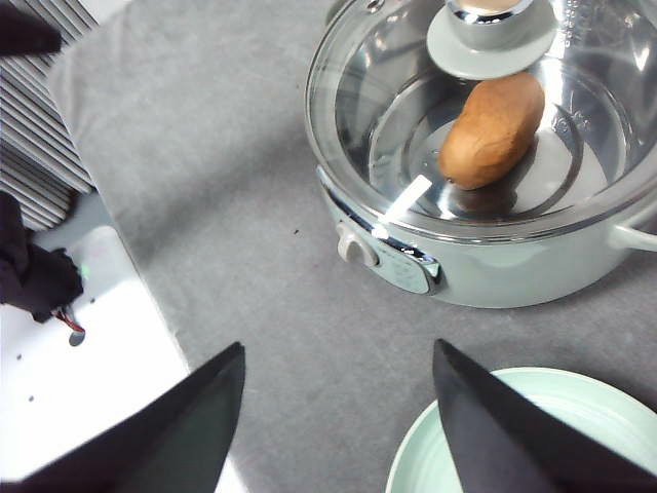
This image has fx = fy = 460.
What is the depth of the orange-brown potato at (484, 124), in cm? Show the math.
Real size ≈ 5.3 cm
Opposite edges: (462, 112), (527, 148)
Apparent size = sqrt((527 - 462)^2 + (148 - 112)^2) = 74 px
Depth = focal length * real size / apparent size = 460 * 5.3 / 74 = 32.9 cm
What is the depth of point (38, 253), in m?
0.451
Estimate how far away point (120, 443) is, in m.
0.076
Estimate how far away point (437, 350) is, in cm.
12.2
